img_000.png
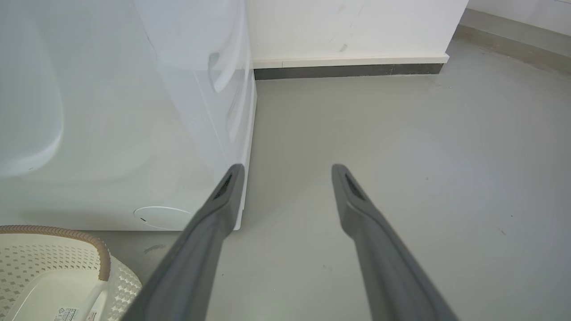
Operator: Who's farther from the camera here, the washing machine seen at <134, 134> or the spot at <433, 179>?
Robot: the spot at <433, 179>
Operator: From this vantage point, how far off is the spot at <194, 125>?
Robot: around 236 millimeters
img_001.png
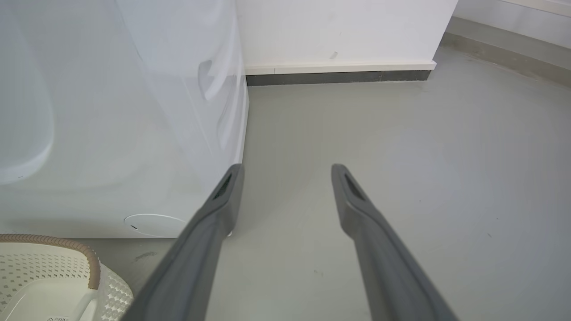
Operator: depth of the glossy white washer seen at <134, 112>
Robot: around 200 millimeters
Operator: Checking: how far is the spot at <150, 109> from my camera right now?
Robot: around 199 millimeters
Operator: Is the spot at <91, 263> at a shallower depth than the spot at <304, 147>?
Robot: yes
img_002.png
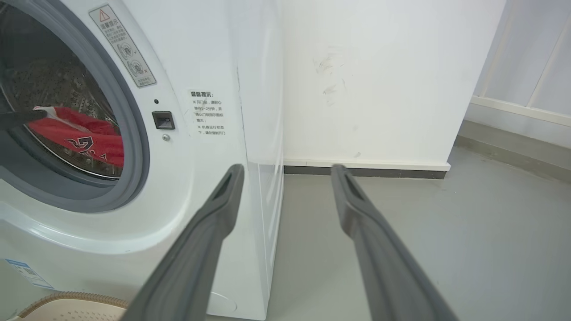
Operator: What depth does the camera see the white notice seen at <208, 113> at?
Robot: around 230 millimeters
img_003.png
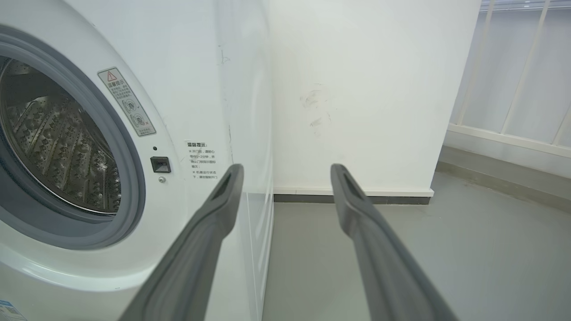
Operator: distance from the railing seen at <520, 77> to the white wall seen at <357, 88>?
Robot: around 970 millimeters
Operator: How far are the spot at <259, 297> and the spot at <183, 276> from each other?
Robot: around 504 millimeters
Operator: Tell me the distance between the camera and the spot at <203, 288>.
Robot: around 64 millimeters
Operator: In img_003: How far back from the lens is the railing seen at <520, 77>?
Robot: around 1043 millimeters
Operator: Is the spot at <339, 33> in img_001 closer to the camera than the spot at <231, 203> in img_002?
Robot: no
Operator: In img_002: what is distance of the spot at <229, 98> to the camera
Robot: around 221 millimeters
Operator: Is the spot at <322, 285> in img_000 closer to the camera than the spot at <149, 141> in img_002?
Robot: no
